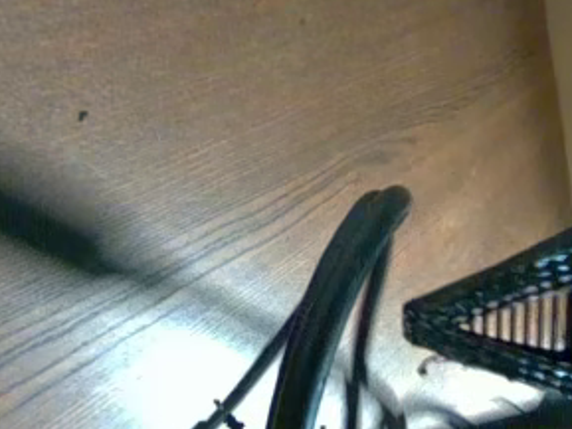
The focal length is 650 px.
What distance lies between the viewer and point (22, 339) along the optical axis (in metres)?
0.282

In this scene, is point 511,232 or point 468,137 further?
point 511,232

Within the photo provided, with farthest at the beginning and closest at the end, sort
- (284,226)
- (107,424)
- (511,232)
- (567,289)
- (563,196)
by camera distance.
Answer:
(563,196) > (511,232) > (284,226) > (107,424) > (567,289)

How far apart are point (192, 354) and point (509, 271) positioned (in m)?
0.197

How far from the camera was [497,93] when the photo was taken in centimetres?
67.8

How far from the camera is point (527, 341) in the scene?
0.718 ft

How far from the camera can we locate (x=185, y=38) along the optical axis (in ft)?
1.178

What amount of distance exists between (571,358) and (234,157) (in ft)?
0.745

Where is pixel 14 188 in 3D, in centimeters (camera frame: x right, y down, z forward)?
(-11.9, -1.1, 28.3)

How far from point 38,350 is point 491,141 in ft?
1.684

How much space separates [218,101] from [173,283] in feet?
0.359

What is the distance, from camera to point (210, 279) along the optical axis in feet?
1.207

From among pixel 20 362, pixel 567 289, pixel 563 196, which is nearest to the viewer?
pixel 567 289

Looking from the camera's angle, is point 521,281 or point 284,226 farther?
point 284,226

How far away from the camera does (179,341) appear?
0.349 meters

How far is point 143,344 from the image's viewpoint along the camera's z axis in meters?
0.330

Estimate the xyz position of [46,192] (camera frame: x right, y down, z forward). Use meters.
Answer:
(-0.110, -0.010, 0.294)

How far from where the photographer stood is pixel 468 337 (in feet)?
0.735

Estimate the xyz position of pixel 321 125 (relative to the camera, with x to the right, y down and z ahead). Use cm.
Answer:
(2.5, -6.1, 45.0)

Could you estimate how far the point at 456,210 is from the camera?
0.601 meters

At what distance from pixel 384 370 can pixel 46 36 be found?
1.130 feet

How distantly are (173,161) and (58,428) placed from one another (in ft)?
0.482

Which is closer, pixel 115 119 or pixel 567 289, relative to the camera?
pixel 567 289
